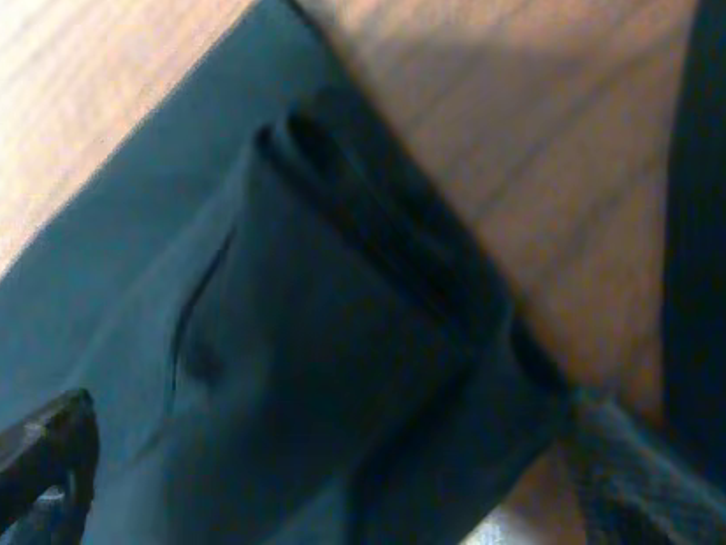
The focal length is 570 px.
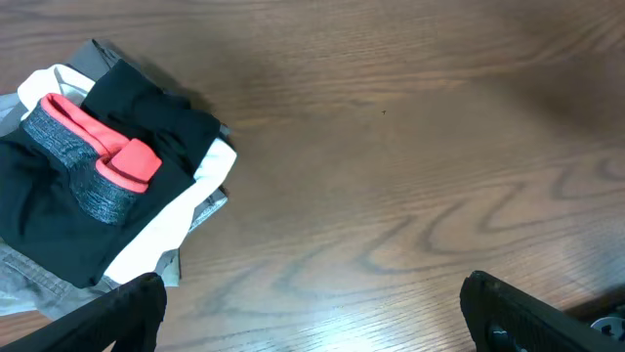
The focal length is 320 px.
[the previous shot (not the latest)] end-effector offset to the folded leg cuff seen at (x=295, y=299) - 1 cm to the left / 0 cm up / 4 cm forward
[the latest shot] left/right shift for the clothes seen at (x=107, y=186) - 19 cm to the left
